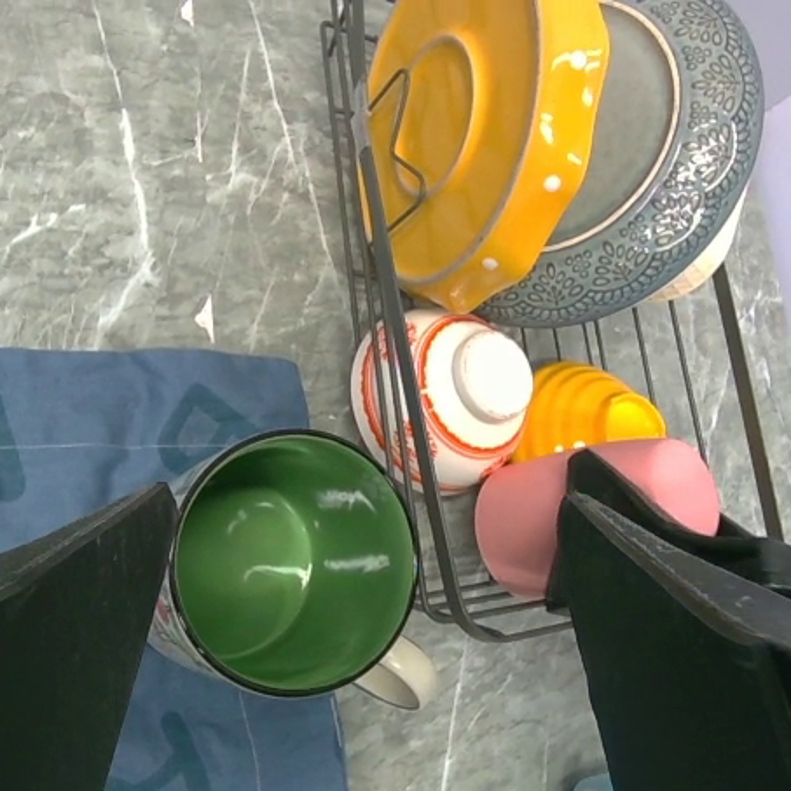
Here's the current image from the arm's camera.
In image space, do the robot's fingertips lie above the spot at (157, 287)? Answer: no
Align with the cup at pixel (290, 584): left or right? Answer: left
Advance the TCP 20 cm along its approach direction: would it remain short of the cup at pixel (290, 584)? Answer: no
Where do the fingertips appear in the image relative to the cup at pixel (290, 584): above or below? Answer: above
